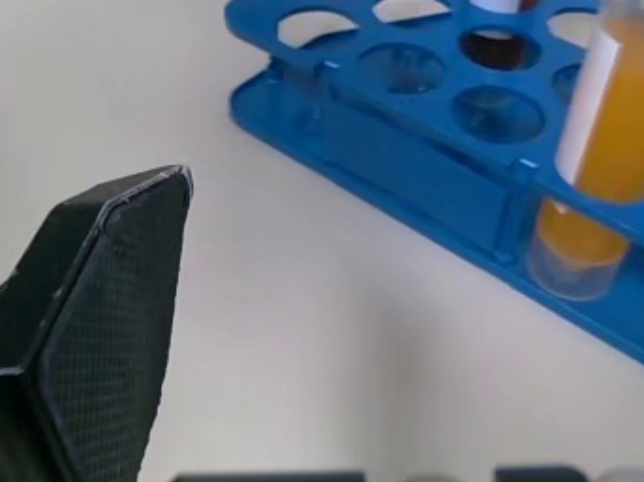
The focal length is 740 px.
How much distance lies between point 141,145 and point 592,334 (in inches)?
6.26

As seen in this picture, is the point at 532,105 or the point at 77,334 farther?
the point at 532,105

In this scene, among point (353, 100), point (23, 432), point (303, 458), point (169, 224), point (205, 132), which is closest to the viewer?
point (23, 432)

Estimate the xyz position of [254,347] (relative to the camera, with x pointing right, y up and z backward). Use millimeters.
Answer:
(-18, -29, -206)

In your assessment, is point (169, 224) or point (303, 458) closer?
point (169, 224)

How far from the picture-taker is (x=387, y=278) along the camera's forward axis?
0.22 meters

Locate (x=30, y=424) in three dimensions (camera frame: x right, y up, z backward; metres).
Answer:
(-0.024, -0.015, -0.065)

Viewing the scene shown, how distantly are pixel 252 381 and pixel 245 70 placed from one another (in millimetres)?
136

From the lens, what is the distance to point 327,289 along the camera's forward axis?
220 millimetres

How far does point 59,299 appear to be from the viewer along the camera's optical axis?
0.07 metres

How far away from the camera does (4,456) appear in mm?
65

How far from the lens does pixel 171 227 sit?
0.316ft

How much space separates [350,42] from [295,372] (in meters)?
0.10

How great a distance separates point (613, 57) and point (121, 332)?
13.1cm

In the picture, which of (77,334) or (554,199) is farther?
(554,199)

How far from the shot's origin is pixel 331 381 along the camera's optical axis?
19.9cm

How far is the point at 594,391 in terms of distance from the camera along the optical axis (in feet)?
0.65

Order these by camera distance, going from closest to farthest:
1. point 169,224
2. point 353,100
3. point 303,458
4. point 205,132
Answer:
point 169,224
point 303,458
point 353,100
point 205,132

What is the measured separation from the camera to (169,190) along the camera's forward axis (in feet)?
0.31

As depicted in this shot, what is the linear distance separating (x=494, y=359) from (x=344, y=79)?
9.1 cm

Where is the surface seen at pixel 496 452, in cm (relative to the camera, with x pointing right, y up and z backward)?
(4.4, -5.3, -18.6)

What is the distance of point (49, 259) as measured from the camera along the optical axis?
72 millimetres
